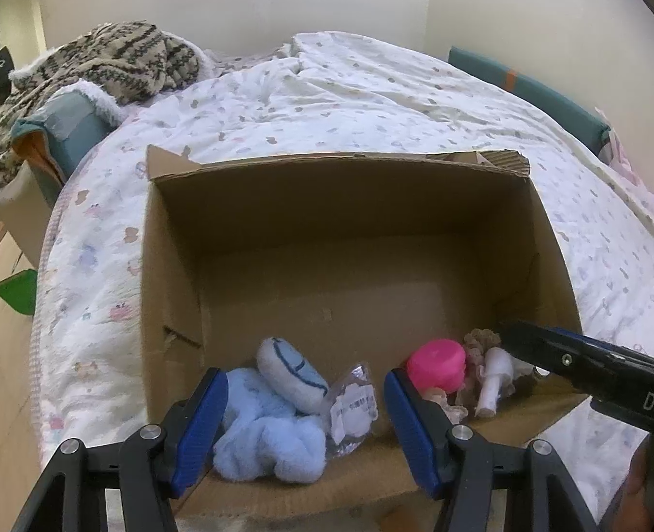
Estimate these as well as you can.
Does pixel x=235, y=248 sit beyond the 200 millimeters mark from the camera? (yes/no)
yes

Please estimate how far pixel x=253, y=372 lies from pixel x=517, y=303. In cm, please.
Measured in 3D, the distance from pixel x=253, y=372 to pixel x=517, y=303 is 23.4 centimeters.

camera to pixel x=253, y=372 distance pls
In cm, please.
From the lens, pixel x=253, y=372 is about 19.1 centimeters away.

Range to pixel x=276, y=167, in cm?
The range from the camera to pixel x=276, y=167 is 16.5 centimeters.

